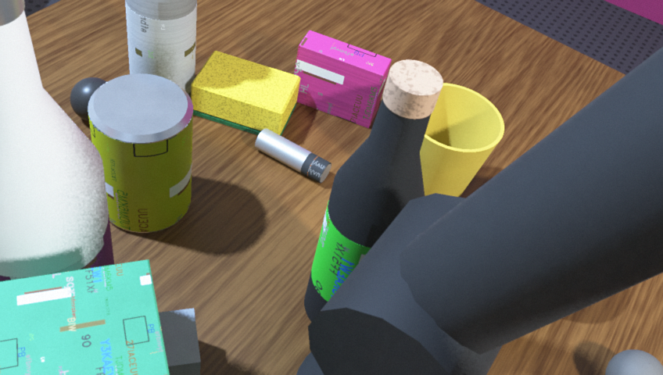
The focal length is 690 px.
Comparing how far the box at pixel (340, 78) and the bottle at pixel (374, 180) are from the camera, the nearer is the bottle.
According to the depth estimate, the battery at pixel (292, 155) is 62.1 cm from the camera.
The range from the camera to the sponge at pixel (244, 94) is 63.5 cm.
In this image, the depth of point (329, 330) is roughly 34.7 cm.
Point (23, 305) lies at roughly 29.0 cm from the camera.
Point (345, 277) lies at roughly 47.0 cm from the camera.
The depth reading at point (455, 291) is 30.2 cm.
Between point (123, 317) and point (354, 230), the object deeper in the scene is point (354, 230).
